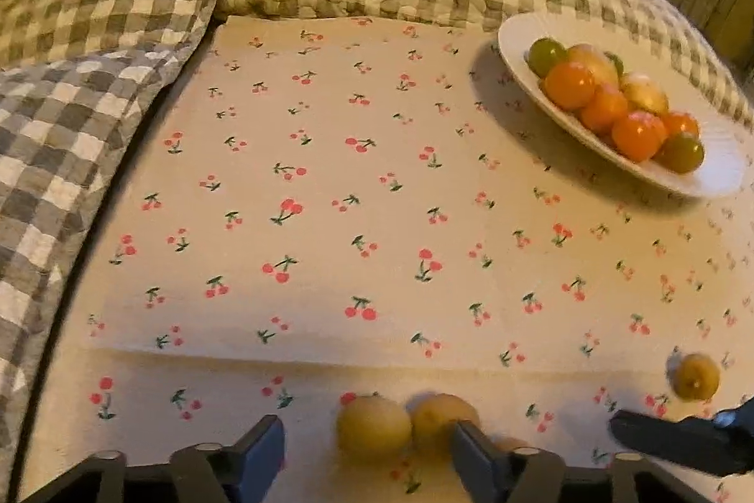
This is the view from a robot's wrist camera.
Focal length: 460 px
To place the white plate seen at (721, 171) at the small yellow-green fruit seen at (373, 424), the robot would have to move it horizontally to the left in the image.
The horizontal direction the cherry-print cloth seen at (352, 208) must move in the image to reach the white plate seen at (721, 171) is right.
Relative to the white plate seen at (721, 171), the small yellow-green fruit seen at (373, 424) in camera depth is closer.
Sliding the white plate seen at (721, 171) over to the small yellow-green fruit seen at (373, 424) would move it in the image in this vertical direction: down.
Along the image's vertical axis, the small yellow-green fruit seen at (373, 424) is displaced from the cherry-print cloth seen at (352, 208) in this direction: down.
